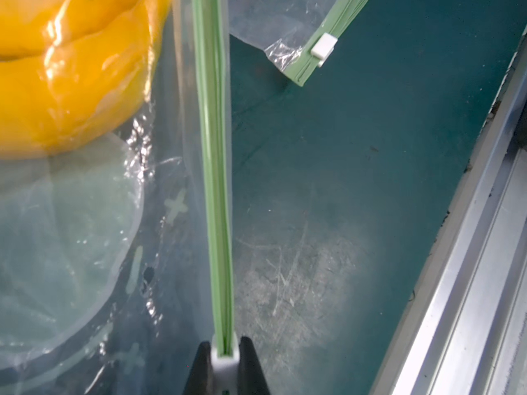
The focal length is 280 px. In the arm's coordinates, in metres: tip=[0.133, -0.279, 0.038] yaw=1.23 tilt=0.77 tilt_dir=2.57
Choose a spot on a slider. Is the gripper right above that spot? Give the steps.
Slider: pixel (223, 362)
Where the gripper would land: (224, 331)
Gap right in the image ≈ -0.003 m
Gap up in the image ≈ -0.005 m
Image right, in the arm's axes = (cos(yaw), sin(yaw)) = (cos(1.23), sin(1.23)) = (0.334, 0.942)
Image up, in the arm's axes = (-sin(yaw), cos(yaw)) = (-0.942, 0.334)
Move = gap right × image right + gap up × image up = -0.003 × (0.334, 0.942) + (-0.005) × (-0.942, 0.334) = (0.004, -0.004) m
Goal = tip + move = (0.133, -0.279) + (0.004, -0.004) = (0.137, -0.283) m
Distance to move = √(0.004² + (-0.004)²) = 0.006 m
Lined up (within 0.02 m)? 0.006 < 0.02, so yes
